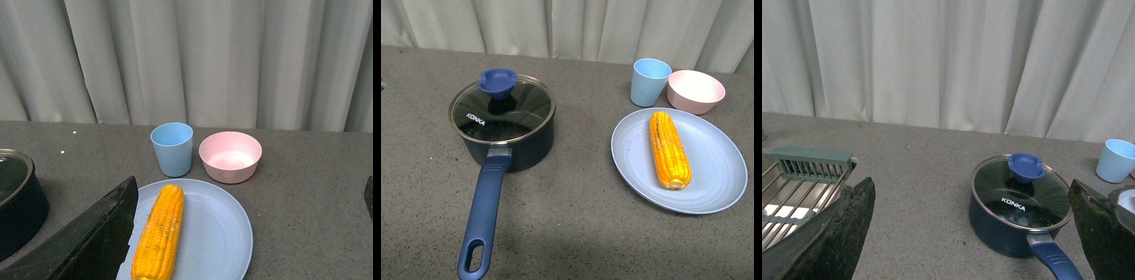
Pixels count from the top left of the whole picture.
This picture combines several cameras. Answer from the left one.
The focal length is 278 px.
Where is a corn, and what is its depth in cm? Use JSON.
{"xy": [158, 232], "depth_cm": 36.2}
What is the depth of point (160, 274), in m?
0.324
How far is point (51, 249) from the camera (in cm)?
6.5
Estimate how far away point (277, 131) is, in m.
0.671
